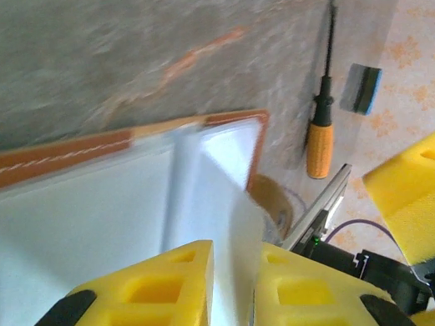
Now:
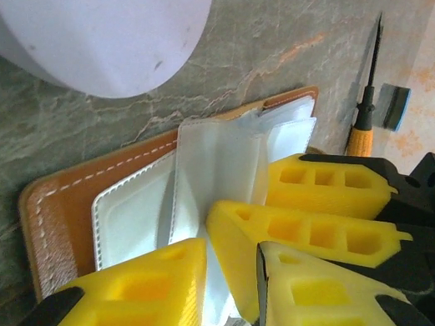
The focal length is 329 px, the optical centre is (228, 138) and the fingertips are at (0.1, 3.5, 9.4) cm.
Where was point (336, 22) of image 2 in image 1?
[263, 10]
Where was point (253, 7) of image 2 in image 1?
[83, 11]
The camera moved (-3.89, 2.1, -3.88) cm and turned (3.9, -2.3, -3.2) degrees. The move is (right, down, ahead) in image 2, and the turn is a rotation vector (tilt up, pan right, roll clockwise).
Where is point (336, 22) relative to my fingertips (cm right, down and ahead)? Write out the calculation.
Same point in image 1: (263, 10)
Lens distortion: small
Corrected for the turn = (263, 10) rotated by (-3.9, 2.3, 3.2) degrees = (282, 37)
Disparity in x = 282 - 336 = -54 px
Pixels from centre = 282 - 228 = 54 px
Depth = (focal length × move right - pixels from centre × move ahead) / disparity = (329 × (-3.89) - 54 × (-3.88)) / (-54) = (-1279.81 - (-209.52)) / (-54) = -1070.29 / (-54) = 19.8 cm
Right of the camera = (x - centre x) × depth / focal length = (336 - 228) × 19.8 / 329 = 6.5 cm
Down from the camera = (y - centre y) × depth / focal length = (22 - 138) × 19.8 / 329 = -7.0 cm
From the fingertips = (right, down, depth) - fingertips = (6.5, -7.0, 19.8) - (0.1, 3.5, 9.4) = (6.4, -10.5, 10.4) cm
Between the fingers? no
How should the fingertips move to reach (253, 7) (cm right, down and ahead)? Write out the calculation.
Same point in image 1: (83, 11)
Lens distortion: small
Corrected for the turn = (83, 11) rotated by (-3.9, 2.3, 3.2) degrees = (108, 31)
Disparity in x = 108 - 253 = -145 px
Pixels from centre = 108 - 228 = -120 px
Depth = (focal length × move right - pixels from centre × move ahead) / disparity = (329 × (-3.89) - (-120) × (-3.88)) / (-145) = (-1279.81 - 465.6) / (-145) = -1745.41 / (-145) = 12.0 cm
Right of the camera = (x - centre x) × depth / focal length = (253 - 228) × 12.0 / 329 = 0.9 cm
Down from the camera = (y - centre y) × depth / focal length = (7 - 138) × 12.0 / 329 = -4.8 cm
From the fingertips = (right, down, depth) - fingertips = (0.9, -4.8, 12.0) - (0.1, 3.5, 9.4) = (0.8, -8.3, 2.6) cm
Between the fingers? no
